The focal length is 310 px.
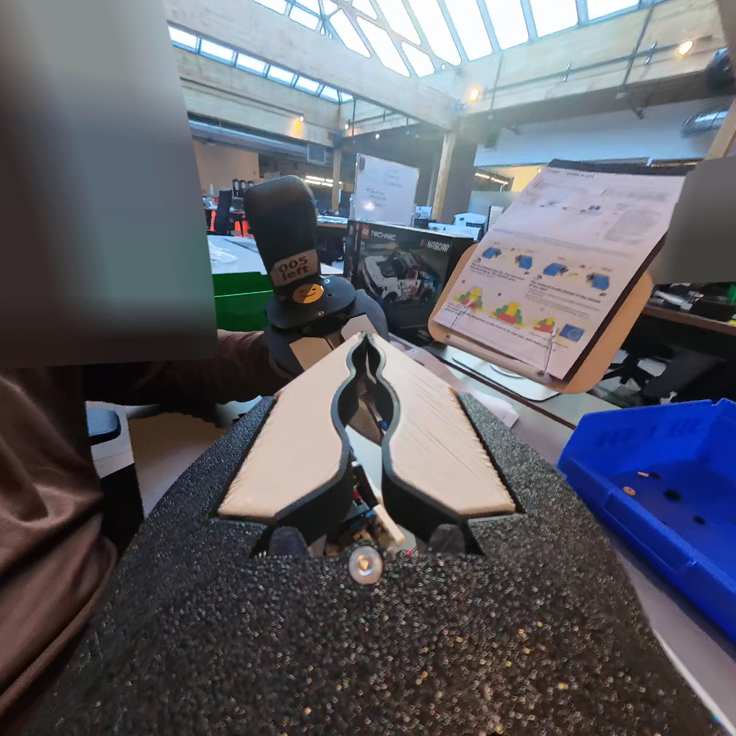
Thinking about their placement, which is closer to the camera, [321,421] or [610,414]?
[321,421]

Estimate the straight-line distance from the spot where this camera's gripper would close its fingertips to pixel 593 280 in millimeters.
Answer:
560

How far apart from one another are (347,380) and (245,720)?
7.6 centimetres

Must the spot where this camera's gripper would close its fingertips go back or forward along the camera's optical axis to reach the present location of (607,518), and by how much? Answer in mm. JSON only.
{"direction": "forward", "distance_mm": 199}

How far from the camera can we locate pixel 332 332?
0.824ft

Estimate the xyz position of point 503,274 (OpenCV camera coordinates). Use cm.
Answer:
(27.4, -18.9, 62.6)

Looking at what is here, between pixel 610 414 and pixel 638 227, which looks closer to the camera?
pixel 610 414

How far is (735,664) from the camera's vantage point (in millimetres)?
245

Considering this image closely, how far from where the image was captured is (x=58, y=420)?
28.5 cm

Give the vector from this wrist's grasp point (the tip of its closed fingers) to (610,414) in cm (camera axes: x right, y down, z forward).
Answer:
(30.0, 7.1, 22.8)

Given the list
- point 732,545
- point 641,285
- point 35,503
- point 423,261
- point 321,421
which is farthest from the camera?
point 423,261

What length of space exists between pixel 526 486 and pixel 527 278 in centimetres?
62.5

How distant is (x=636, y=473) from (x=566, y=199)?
0.523m

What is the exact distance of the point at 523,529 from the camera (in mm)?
61

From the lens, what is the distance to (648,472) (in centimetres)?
43.9

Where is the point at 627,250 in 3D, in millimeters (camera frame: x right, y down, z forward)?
(436, -198, 519)

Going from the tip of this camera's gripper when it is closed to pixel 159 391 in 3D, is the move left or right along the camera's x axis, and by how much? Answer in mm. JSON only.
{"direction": "left", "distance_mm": 273}

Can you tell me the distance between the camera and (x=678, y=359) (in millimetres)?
1654

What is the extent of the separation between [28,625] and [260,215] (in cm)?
29.3

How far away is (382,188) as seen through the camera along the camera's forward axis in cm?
343.6

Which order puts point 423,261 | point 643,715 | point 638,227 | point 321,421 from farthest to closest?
1. point 423,261
2. point 638,227
3. point 321,421
4. point 643,715

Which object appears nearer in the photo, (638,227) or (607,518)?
(607,518)

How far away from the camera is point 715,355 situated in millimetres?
1253

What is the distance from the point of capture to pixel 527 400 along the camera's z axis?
23.52 inches

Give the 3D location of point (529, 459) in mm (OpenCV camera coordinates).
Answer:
(40, 23, 76)

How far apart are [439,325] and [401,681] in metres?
0.671

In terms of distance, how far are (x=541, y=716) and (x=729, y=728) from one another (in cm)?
34.9
